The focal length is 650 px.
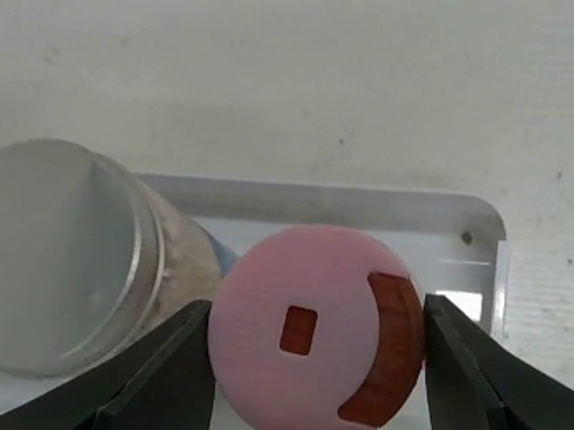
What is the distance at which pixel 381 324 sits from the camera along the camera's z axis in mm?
133

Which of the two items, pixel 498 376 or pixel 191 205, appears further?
pixel 191 205

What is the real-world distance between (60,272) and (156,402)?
0.07 metres

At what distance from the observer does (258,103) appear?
332mm

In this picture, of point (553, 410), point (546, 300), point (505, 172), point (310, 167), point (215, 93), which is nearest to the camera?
point (553, 410)

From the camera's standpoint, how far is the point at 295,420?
13.2 centimetres

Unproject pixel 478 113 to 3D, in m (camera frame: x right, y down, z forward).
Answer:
(0.092, -0.049, 0.306)

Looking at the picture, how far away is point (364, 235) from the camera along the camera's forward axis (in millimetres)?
140

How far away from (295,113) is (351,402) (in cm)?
21.5

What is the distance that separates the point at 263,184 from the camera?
276 mm

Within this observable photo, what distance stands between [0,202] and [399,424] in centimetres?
18.1

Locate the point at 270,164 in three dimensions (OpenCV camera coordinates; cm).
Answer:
(-0.8, -2.5, 32.1)

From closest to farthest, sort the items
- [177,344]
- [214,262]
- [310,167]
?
[177,344] < [214,262] < [310,167]

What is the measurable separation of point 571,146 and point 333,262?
20.2 centimetres

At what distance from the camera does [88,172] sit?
0.16 metres

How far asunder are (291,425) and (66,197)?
78mm

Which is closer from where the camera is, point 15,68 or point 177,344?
point 177,344

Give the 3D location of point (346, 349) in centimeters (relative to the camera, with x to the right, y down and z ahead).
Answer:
(1.2, 2.8, 13.2)

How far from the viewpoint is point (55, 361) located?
15.3 centimetres

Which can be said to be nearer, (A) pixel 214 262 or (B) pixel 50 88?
(A) pixel 214 262

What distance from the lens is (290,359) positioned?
134 millimetres

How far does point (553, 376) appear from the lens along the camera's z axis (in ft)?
0.87

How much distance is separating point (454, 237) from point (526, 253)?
0.03 meters
